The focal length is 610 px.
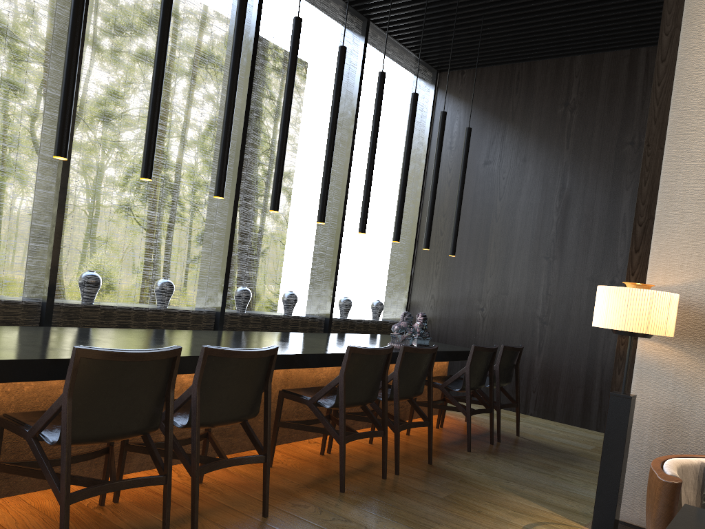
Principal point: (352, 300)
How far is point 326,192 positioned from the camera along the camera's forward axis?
14.3ft

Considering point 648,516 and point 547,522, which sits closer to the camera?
point 648,516

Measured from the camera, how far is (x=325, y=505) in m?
3.19

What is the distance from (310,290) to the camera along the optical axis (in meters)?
6.61

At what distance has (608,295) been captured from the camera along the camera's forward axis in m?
2.98

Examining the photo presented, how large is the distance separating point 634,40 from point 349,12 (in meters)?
2.86

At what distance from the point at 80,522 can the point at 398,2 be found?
5282mm

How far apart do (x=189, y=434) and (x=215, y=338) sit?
2.29ft

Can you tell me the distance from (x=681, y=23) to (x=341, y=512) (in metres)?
3.14

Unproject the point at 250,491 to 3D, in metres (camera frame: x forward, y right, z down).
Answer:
(3.26, -0.55, 1.02)

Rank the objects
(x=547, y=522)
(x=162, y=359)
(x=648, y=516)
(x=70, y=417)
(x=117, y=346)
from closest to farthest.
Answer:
(x=70, y=417)
(x=162, y=359)
(x=648, y=516)
(x=117, y=346)
(x=547, y=522)

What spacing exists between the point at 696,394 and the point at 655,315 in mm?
573

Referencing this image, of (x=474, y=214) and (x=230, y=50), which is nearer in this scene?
(x=230, y=50)

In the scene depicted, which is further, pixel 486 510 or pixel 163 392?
pixel 486 510

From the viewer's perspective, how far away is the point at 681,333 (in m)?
3.16

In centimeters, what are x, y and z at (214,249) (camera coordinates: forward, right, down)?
(533, -121, -45)

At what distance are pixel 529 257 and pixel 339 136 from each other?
8.13 feet

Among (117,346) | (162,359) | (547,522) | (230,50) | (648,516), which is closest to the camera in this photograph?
(162,359)

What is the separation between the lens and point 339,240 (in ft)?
21.1

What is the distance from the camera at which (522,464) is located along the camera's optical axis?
4.55m

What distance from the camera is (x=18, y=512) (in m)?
2.65

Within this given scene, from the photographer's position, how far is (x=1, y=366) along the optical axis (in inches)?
93.8

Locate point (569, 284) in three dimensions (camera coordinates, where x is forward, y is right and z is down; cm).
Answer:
(649, 231, -17)
